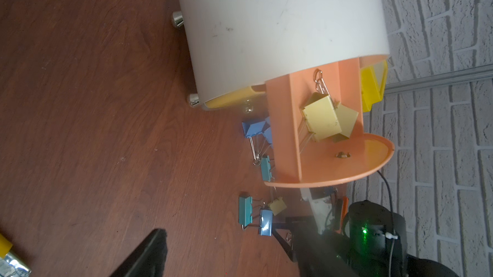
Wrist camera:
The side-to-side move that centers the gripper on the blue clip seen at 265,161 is 7 cm to the right.
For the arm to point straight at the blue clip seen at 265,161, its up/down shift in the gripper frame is 17 cm down.
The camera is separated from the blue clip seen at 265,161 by 43 cm.
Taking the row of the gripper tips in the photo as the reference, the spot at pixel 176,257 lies below it.
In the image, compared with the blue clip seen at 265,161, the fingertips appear lower.
